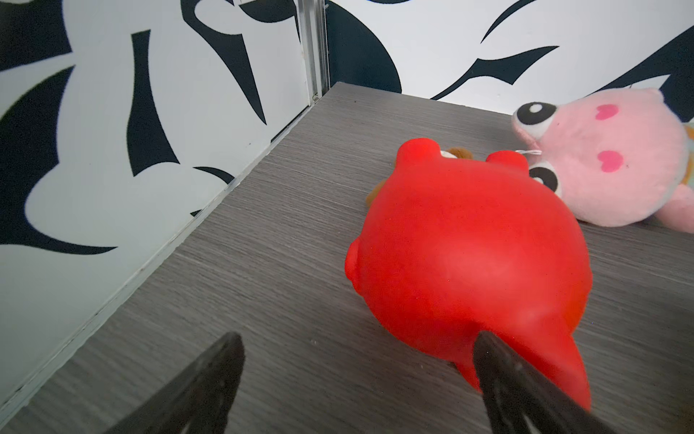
[request] What vertical jog, in the gripper's own frame, puts the fingertips in line with the red pig? Reply in plain English.
[reply] Go 34 millimeters up.
[request] What's the left-right separation from the fingertips to the red pig? Reply in plain English.
[reply] 43 millimeters right or so.
[request] In this picture, how far from the camera is the red pig? Reply in plain English.
[reply] Maybe 91 millimeters.
